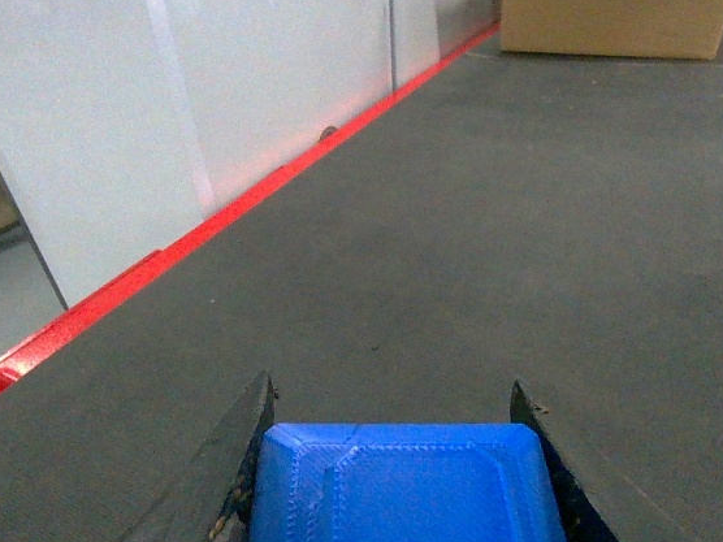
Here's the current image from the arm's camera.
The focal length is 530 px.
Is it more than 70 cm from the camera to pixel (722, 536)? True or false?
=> False
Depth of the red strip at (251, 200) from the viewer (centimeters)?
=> Close to 72.5 cm.
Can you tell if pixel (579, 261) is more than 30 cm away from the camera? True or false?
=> True
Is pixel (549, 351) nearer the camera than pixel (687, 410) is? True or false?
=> False
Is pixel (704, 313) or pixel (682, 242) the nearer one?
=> Pixel (704, 313) is closer to the camera.
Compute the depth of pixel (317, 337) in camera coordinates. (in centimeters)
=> Approximately 47.0 cm.
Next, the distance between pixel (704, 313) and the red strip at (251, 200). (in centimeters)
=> About 54.6 cm, straight-line.
